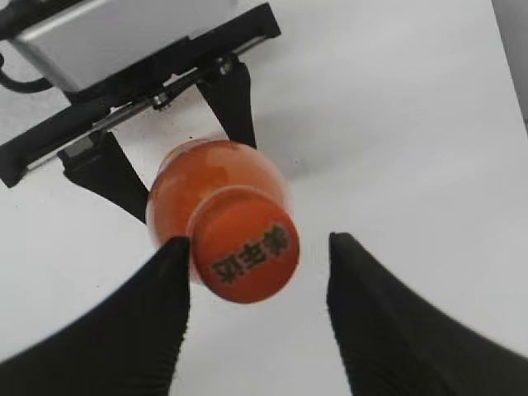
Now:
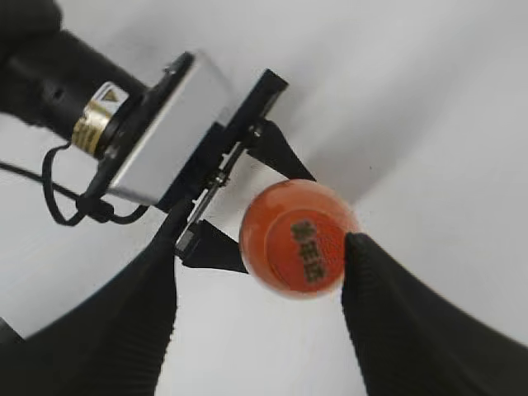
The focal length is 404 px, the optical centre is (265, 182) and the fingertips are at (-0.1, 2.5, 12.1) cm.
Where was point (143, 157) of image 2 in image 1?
[80, 25]
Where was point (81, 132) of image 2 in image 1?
out of view
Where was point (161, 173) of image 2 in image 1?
[97, 56]
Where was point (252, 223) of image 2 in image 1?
[178, 175]
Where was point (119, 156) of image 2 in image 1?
[49, 3]
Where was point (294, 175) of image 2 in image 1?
[239, 137]
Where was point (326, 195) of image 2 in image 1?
[276, 181]
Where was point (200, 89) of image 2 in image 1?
out of view
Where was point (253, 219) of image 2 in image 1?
[182, 171]
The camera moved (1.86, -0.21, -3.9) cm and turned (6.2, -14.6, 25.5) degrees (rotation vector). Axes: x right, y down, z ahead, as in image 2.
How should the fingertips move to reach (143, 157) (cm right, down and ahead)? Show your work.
Match in image 1: (80, 25)
Lens distortion: small, but there's too little parallax to triangulate reliably
Depth by eye ≈ 17.7 cm
Right of the camera = (x - centre x) × depth / focal length = (143 - 265) × 17.7 / 404 = -5.3 cm
Down from the camera = (y - centre y) × depth / focal length = (157 - 182) × 17.7 / 404 = -1.1 cm
From the fingertips = (right, down, depth) - fingertips = (-5.3, -1.1, 17.7) - (-0.1, 2.5, 12.1) = (-5.2, -3.6, 5.6) cm
Would the fingertips close on that exact spot? no
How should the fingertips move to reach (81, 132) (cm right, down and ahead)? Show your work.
Match in image 1: out of view, so can't triangulate
Depth by eye ≈ 23.6 cm
Right of the camera = (x - centre x) × depth / focal length = (81 - 265) × 23.6 / 404 = -10.7 cm
Down from the camera = (y - centre y) × depth / focal length = (132 - 182) × 23.6 / 404 = -2.9 cm
From the fingertips = (right, down, depth) - fingertips = (-10.7, -2.9, 23.6) - (-0.1, 2.5, 12.1) = (-10.6, -5.4, 11.5) cm
Would the fingertips close on that exact spot? no
